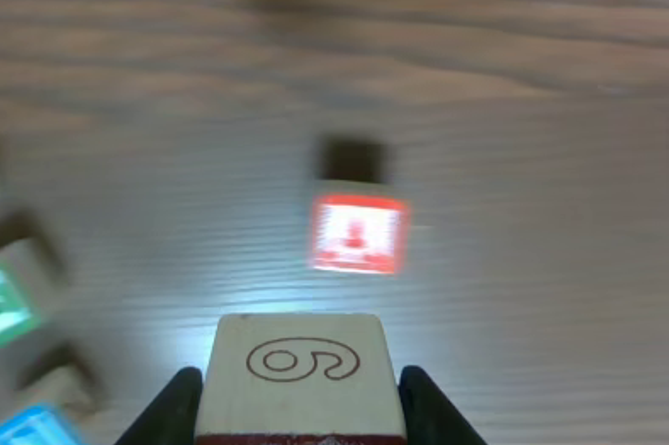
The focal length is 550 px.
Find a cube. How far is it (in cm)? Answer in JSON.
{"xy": [297, 425], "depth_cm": 7.6}
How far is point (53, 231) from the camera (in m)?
0.232
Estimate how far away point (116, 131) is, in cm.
22.4
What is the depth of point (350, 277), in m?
0.242
